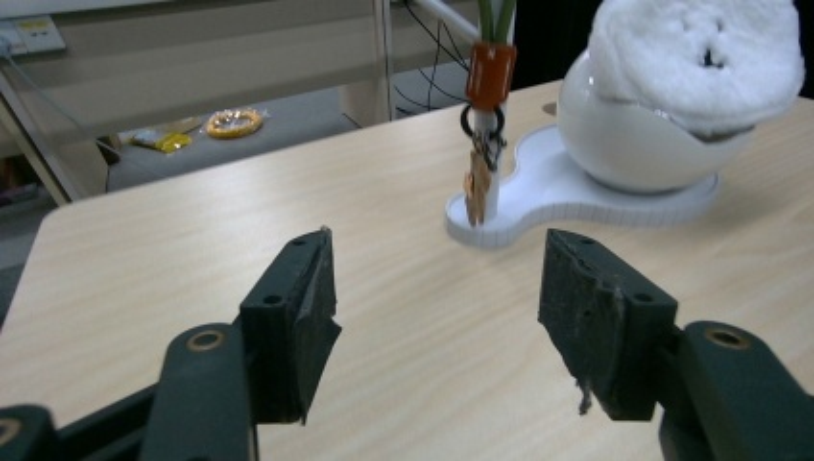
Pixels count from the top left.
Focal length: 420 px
Length of the orange-brown tag located at (490,72) (longest side)? Measure in cm.
4 centimetres
Estimate the true distance between the orange-brown tag located at (490,72) and the plush located at (695,58). Measure in cm.
15 centimetres
please estimate depth for the white peg stand located at (550,193)
Measure in cm.
33 centimetres
What depth does the camera see the plush located at (695,58) at? Measure in cm.
27 centimetres
